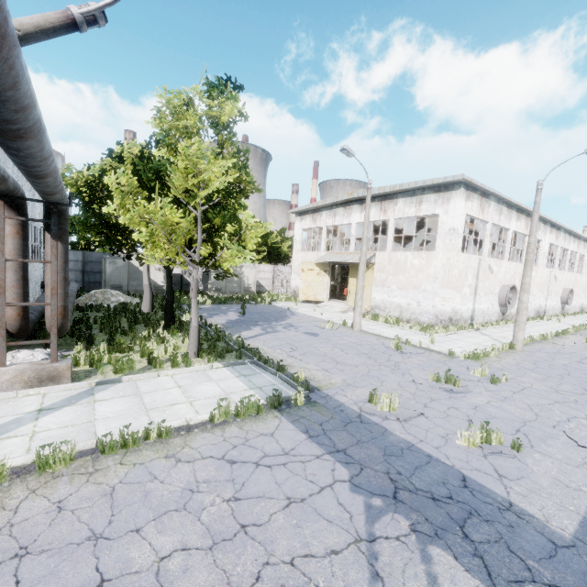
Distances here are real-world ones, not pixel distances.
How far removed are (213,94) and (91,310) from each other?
14.6 meters

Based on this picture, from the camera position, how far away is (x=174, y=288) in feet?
104

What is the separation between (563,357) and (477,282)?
8.01 metres

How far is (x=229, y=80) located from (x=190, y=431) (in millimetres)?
11166

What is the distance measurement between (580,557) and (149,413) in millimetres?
7775

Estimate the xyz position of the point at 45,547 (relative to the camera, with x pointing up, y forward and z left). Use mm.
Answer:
(-3082, 3566, 3015)

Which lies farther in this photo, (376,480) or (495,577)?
(376,480)

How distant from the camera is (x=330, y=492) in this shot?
4777 mm

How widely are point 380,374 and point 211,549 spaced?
26.2ft

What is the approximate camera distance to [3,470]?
446cm

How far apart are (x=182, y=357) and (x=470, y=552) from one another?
350 inches

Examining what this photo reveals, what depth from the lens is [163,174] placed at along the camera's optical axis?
33.9ft

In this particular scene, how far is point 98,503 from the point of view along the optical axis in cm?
425

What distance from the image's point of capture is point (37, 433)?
227 inches

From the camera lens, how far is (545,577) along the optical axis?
3.63 m

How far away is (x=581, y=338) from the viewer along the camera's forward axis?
68.3 feet

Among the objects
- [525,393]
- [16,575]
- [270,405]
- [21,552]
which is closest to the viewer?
[16,575]

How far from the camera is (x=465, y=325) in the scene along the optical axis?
21.2 meters

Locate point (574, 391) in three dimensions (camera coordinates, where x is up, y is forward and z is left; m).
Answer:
(-3.40, 10.23, -9.80)

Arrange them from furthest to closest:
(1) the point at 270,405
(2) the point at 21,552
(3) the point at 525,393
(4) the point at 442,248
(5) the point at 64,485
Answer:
(4) the point at 442,248
(3) the point at 525,393
(1) the point at 270,405
(5) the point at 64,485
(2) the point at 21,552

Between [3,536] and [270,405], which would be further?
[270,405]

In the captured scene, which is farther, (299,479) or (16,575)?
(299,479)

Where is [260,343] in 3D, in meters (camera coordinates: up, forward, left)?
(-2.31, 13.54, 1.54)
